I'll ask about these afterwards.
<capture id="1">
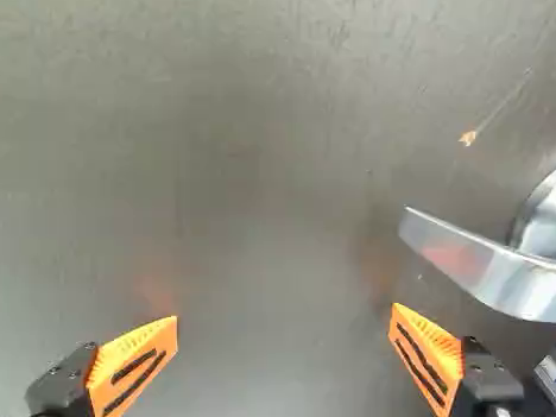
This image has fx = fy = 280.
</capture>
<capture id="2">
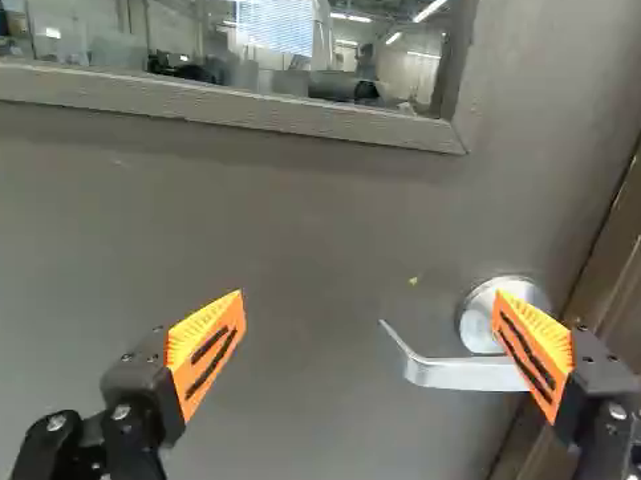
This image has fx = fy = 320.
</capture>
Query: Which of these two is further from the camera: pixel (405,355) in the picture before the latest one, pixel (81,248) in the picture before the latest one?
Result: Pixel (81,248) in the picture before the latest one is the more distant one.
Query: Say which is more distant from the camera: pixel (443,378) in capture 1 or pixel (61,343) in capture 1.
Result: Pixel (61,343) in capture 1.
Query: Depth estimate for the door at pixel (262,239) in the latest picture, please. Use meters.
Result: About 0.259 m from the camera.
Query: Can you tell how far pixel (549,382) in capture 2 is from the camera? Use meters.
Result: Somewhere near 0.114 m.
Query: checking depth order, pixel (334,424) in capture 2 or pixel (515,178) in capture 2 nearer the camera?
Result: I'd say pixel (515,178) in capture 2.
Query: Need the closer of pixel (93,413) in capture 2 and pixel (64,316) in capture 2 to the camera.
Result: Pixel (64,316) in capture 2 is closer to the camera.
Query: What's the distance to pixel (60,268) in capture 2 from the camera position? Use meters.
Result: 0.276 m or so.
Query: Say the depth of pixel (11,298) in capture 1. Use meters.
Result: The camera is 0.195 m from pixel (11,298) in capture 1.
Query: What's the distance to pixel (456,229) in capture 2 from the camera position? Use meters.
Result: Close to 0.247 m.
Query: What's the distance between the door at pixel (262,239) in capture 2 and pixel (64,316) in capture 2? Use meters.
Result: The distance is about 0.181 m.
